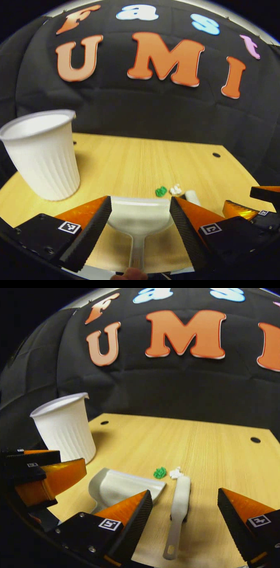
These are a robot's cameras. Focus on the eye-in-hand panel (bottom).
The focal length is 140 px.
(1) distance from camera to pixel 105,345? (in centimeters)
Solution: The depth is 55.0 cm.
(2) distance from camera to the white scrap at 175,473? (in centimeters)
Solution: The depth is 35.3 cm.
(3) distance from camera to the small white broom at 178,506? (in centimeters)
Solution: The depth is 22.4 cm.
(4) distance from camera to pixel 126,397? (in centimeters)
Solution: The depth is 68.8 cm.
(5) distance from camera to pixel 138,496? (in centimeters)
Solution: The depth is 13.1 cm.
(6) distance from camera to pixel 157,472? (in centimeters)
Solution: The depth is 37.3 cm.
